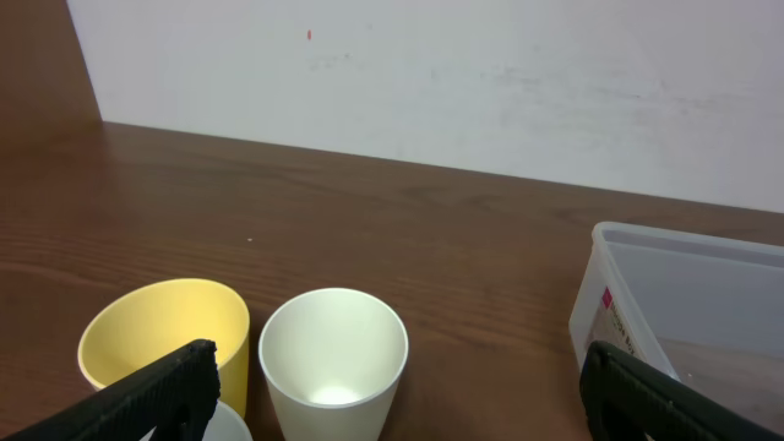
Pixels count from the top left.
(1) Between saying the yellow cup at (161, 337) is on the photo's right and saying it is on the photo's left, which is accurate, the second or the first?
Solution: The second.
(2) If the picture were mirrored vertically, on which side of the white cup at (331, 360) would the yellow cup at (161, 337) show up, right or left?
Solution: Left.
